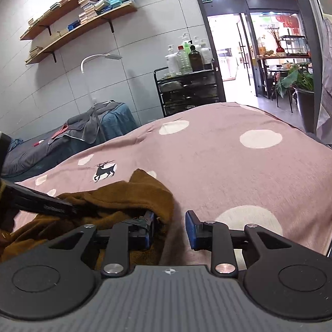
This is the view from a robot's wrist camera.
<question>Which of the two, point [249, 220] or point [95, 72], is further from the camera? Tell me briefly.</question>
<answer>Point [95, 72], it's more distant.</answer>
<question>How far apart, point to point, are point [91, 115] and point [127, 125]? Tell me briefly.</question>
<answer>Just about 29.0 centimeters.</answer>
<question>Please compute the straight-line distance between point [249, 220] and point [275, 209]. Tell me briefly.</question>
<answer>About 2.7 centimeters apart.</answer>
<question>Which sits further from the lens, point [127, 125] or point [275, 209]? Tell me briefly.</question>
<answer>Point [127, 125].</answer>
